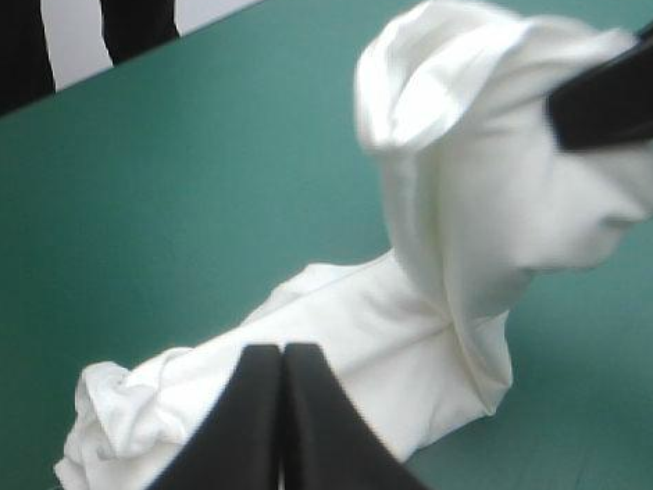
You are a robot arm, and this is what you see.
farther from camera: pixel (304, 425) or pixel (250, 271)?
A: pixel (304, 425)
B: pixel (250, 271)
B

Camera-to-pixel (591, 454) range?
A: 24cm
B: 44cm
B

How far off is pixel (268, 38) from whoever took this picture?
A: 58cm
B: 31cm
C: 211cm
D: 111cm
A

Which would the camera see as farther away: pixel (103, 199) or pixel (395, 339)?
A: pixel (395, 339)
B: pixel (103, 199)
B

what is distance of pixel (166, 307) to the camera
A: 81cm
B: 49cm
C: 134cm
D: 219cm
B

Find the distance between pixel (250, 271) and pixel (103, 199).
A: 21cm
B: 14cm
B

